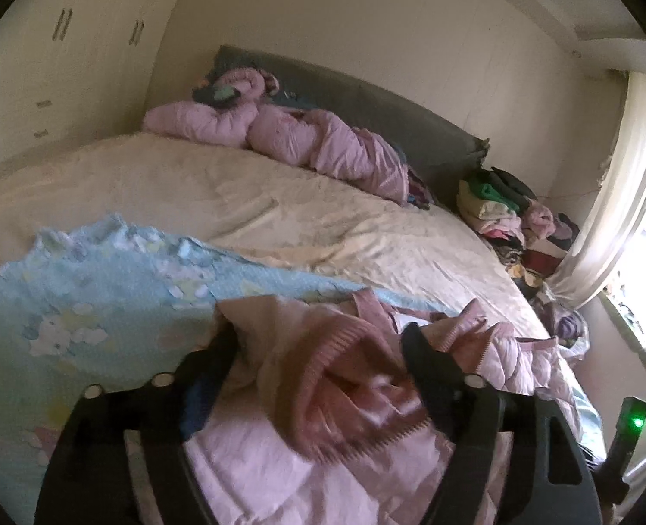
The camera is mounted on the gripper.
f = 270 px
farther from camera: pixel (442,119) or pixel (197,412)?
pixel (442,119)
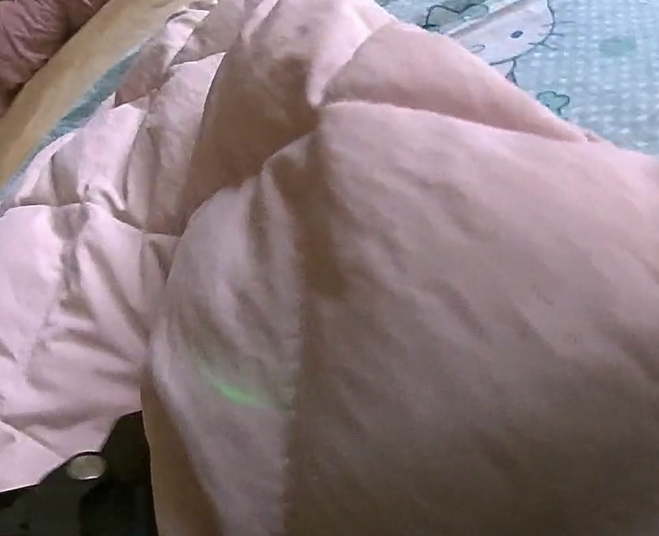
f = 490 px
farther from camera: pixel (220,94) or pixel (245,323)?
pixel (220,94)
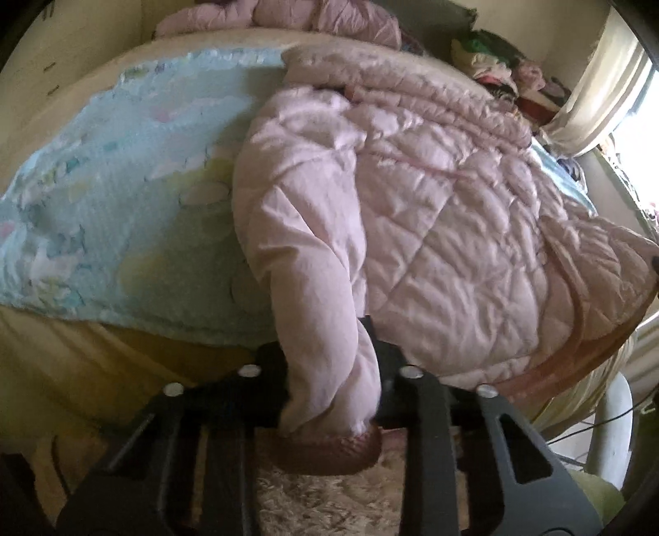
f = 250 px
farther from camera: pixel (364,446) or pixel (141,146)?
pixel (141,146)
